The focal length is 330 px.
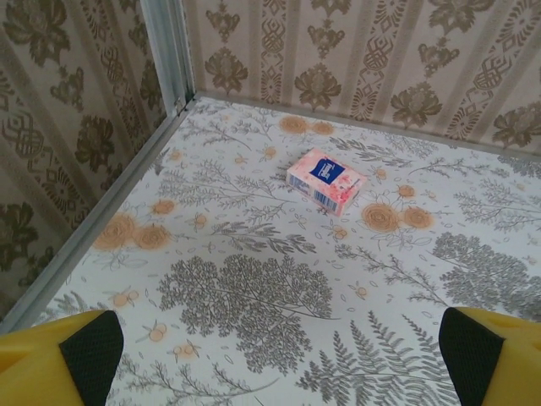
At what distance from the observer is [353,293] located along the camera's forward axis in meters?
0.302

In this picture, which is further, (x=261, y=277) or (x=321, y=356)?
(x=261, y=277)

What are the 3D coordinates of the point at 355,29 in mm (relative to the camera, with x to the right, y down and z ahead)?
(103, -219, 411)

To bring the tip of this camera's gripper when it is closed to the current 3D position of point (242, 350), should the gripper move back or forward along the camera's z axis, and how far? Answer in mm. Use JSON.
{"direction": "forward", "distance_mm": 172}

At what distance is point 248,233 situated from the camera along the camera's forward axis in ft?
1.115

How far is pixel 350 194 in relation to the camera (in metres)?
0.344

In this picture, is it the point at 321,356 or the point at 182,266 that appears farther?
the point at 182,266

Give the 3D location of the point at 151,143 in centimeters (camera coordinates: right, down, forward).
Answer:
(-16.3, -8.1, 44.1)

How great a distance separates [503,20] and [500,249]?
0.254 meters

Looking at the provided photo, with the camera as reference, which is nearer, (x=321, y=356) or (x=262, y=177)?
(x=321, y=356)

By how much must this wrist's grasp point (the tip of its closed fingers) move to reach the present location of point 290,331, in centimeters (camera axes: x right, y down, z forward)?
(1.3, 7.3, 18.4)

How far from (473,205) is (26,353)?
0.421m

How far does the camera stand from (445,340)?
0.091 meters

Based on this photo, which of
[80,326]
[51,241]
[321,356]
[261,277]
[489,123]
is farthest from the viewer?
[489,123]

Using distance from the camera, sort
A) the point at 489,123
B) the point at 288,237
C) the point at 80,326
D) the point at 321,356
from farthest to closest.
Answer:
the point at 489,123 > the point at 288,237 > the point at 321,356 > the point at 80,326

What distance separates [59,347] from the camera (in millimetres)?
69

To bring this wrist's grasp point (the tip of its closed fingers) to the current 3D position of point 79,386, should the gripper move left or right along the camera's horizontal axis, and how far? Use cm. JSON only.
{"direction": "left", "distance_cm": 4.7}

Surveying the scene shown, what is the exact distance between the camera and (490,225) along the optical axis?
0.359m

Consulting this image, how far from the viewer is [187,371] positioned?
0.254 meters

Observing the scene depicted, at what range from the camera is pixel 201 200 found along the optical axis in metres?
0.366

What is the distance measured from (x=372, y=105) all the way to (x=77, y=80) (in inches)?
14.86

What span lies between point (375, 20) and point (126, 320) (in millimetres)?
425

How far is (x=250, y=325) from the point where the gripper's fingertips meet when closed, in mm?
199

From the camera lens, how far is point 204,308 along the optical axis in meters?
0.287

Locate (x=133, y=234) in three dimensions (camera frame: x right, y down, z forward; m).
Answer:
(-0.142, 0.032, 0.334)

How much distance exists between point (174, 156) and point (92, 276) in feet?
0.560

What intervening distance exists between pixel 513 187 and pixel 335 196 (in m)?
0.237
